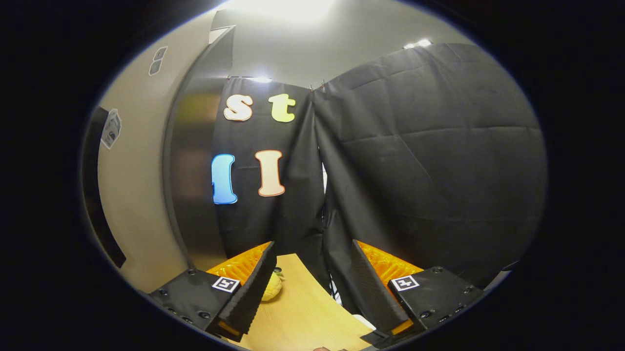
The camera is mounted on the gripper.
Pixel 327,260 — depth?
Approx. 85.0 cm

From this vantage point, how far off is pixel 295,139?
Approx. 95.6 cm

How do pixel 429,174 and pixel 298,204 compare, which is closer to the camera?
Pixel 429,174

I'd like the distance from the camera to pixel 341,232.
Approx. 81.4 cm

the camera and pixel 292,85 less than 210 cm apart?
Yes

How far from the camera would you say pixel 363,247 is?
Approx. 12.4 cm

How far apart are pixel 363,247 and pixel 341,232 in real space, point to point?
Approx. 74.9 cm

